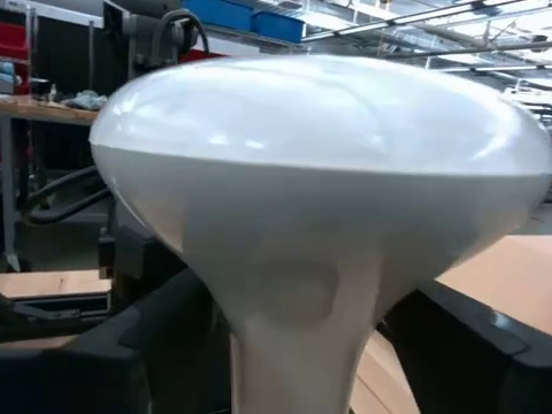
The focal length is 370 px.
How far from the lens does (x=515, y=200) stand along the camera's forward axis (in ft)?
0.205

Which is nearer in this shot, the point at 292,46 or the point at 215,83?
the point at 215,83

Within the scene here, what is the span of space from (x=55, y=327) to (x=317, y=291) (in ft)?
1.571

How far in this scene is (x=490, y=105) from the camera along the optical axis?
0.214 ft

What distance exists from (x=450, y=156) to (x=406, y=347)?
5.3 cm

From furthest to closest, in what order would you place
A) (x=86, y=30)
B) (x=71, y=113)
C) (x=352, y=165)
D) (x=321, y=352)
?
(x=86, y=30) > (x=71, y=113) > (x=321, y=352) > (x=352, y=165)

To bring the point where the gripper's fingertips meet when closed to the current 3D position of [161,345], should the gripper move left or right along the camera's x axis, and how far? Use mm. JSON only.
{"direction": "left", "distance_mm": 27}

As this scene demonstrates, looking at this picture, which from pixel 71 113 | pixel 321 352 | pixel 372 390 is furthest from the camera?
pixel 71 113

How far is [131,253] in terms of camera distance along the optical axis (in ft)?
0.651

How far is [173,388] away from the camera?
2.63 inches

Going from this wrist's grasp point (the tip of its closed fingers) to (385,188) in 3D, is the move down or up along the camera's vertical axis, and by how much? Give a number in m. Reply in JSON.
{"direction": "up", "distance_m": 0.022}

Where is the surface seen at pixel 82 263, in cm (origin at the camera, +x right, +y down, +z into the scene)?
(-103.9, 30.5, 195.3)

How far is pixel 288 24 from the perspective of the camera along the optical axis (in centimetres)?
299.8

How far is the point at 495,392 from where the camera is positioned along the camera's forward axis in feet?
0.201

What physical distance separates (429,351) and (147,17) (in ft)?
1.111

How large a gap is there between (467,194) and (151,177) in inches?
2.01

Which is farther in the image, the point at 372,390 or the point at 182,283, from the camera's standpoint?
the point at 372,390

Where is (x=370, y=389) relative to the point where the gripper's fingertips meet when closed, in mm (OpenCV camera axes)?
(105, 198, 333)

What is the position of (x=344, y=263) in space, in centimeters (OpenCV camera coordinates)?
(1.2, 1.0, 6.4)

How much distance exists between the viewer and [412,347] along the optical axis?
0.087m

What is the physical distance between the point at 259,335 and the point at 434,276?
0.037 meters

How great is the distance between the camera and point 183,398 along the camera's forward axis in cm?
7.3

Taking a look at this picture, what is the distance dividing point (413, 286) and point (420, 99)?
35 mm

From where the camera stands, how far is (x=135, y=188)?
0.065m

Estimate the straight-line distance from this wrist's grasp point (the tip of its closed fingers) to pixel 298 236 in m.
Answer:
0.052

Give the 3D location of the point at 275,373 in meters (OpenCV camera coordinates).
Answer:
(0.000, 0.037, 0.081)

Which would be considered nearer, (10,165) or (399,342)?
(399,342)
